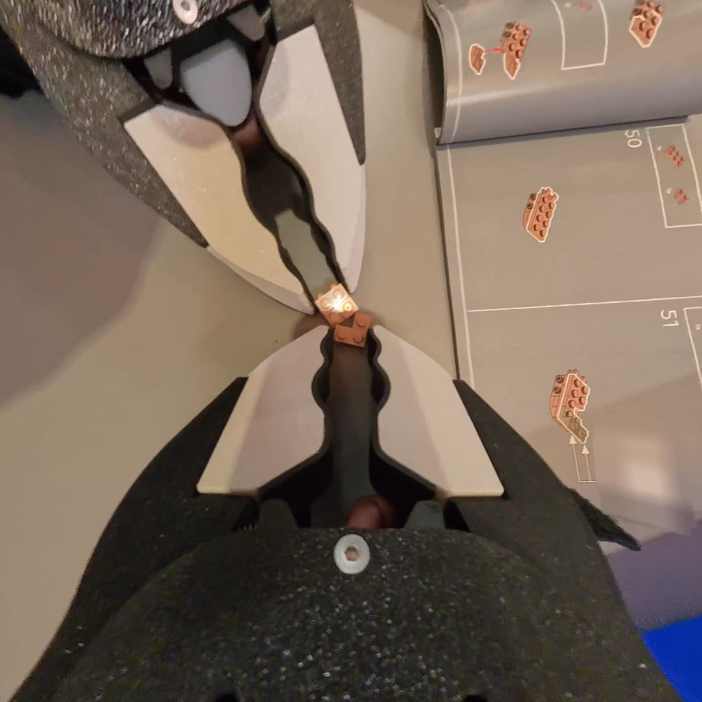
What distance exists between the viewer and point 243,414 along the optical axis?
0.081 meters

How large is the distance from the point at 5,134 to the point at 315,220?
0.774 ft

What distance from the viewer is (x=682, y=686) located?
3.93 inches

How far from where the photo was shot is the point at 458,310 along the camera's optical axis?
0.478 feet

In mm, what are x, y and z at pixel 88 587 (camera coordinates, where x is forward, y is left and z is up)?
(48, 43, -39)

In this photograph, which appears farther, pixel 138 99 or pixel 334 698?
pixel 138 99

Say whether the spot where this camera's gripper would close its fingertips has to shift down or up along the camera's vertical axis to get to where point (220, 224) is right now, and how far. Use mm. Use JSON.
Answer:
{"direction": "up", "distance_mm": 38}

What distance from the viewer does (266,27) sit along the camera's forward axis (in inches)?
3.69

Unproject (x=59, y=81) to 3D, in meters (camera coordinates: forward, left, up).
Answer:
(0.082, 0.081, 0.075)

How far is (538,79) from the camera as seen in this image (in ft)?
0.427

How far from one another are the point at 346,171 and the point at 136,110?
6.8 cm

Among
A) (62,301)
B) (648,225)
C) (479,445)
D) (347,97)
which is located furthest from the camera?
(62,301)

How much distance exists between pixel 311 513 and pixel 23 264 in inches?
8.61

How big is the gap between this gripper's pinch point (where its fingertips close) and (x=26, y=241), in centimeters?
20.4

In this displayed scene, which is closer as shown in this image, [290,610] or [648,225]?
[290,610]

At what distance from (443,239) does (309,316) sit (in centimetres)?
8.1

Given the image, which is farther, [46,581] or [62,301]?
[62,301]

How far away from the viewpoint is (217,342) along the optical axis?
15.7 centimetres

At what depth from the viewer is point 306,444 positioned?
0.073 metres

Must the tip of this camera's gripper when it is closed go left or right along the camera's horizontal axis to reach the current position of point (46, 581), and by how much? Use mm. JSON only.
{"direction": "left", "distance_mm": 148}

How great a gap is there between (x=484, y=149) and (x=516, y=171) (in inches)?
0.81

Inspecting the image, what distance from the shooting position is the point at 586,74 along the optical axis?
0.128m

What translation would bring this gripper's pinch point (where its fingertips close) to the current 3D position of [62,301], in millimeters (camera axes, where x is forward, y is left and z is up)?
(24, 164, 19)

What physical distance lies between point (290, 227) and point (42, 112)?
189 millimetres

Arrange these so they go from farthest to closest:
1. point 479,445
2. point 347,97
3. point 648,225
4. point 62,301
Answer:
point 62,301
point 648,225
point 347,97
point 479,445

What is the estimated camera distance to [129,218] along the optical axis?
0.173 metres

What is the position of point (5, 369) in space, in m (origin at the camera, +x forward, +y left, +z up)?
(0.164, 0.193, -0.010)
